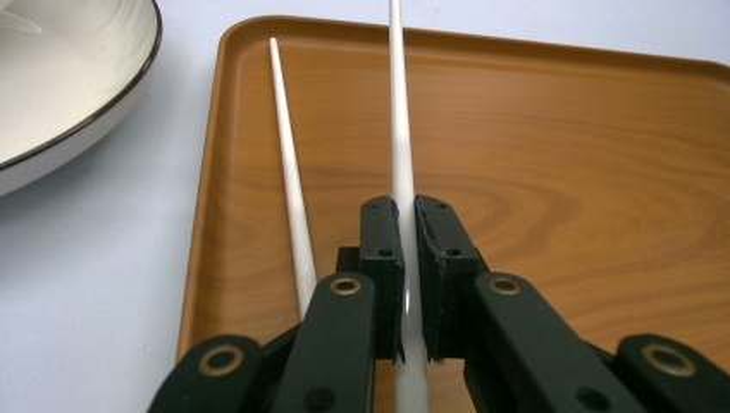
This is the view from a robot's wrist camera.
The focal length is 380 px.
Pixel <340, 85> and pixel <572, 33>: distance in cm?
22.4
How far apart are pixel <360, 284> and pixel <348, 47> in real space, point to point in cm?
17.8
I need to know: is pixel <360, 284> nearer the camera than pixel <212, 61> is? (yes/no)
yes
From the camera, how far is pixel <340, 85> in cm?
19.0
